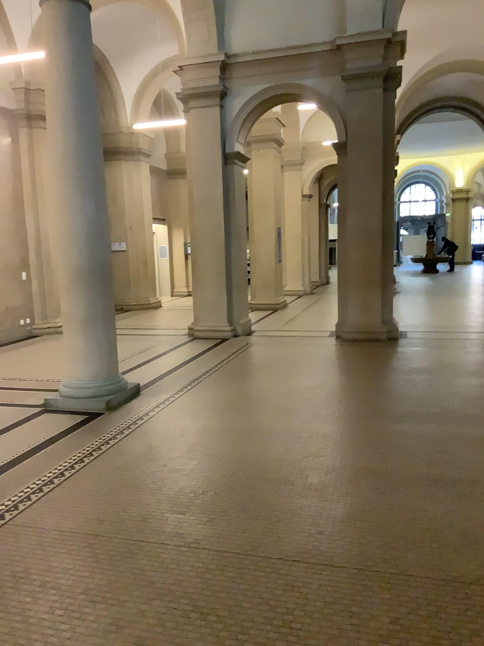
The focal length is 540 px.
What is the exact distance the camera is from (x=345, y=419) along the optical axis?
4.69 m

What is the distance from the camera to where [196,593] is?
7.97 ft

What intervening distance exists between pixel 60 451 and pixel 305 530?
84.9 inches

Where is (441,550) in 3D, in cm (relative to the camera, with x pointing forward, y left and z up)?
(269, -101, -118)

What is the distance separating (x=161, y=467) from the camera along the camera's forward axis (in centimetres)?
384

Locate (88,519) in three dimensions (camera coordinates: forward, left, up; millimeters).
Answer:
(3113, 888, -1185)

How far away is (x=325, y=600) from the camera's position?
2.35m

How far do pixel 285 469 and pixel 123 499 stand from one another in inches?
43.9

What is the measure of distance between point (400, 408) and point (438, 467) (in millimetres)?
1193

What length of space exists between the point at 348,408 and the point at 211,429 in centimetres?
129

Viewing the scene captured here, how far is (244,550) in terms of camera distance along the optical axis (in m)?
2.76

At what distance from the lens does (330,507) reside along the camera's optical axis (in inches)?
125

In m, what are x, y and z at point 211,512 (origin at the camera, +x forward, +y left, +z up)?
(3.16, 0.17, -1.16)

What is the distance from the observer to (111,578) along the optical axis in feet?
8.38

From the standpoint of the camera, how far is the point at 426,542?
2.76 m

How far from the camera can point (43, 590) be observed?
2.48 m
